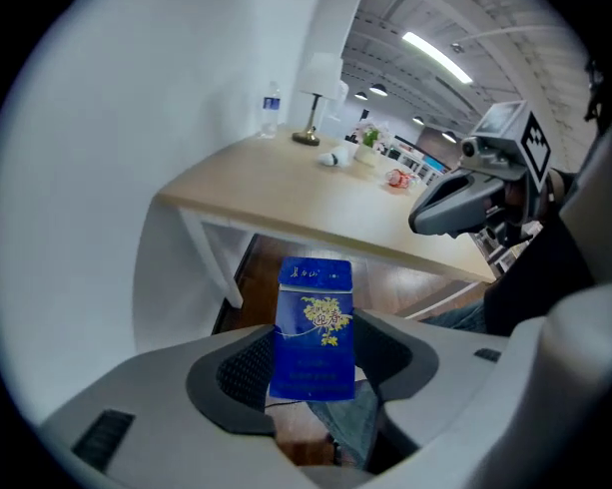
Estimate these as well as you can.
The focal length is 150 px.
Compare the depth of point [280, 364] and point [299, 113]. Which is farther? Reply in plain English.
Looking at point [280, 364] and point [299, 113], the one further back is point [299, 113].
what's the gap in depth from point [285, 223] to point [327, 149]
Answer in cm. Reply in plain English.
From the viewpoint, point [327, 149] is farther than point [285, 223] by approximately 37 centimetres.
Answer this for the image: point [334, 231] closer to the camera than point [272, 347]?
No.
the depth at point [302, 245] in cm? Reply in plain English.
The range from the camera to point [302, 245] is 118 centimetres.
